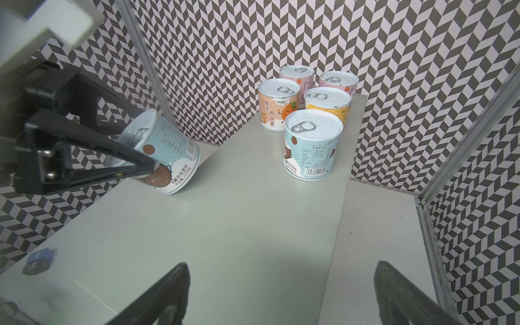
- the light-blue can seen at (313, 126) L-R distance from jaws: 1.9 inches to the right.
- the light-blue can seen at (313, 126) distance from lens: 9.1 inches.
- Image up/down needed from the tool axis for the light-blue can seen at (313, 126): Up.
